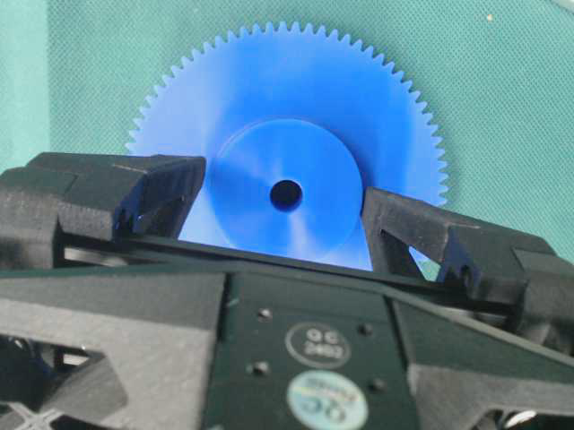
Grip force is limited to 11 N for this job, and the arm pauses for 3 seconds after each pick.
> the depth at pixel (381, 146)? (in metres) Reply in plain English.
0.183 m or so.
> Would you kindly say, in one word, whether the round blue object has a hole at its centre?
Yes
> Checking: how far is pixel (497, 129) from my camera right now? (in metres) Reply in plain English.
About 0.210 m.
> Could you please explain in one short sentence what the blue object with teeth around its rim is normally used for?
It is normally used to transmit rotation by meshing with other toothed parts.
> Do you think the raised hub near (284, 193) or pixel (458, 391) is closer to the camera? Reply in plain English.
Pixel (458, 391) is the nearer one.
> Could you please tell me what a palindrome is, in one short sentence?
A palindrome is a word or phrase that reads the same forwards and backwards.
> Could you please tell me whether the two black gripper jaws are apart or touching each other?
They are apart.
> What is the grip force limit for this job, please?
11 N
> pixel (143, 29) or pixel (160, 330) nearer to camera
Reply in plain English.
The nearer one is pixel (160, 330).
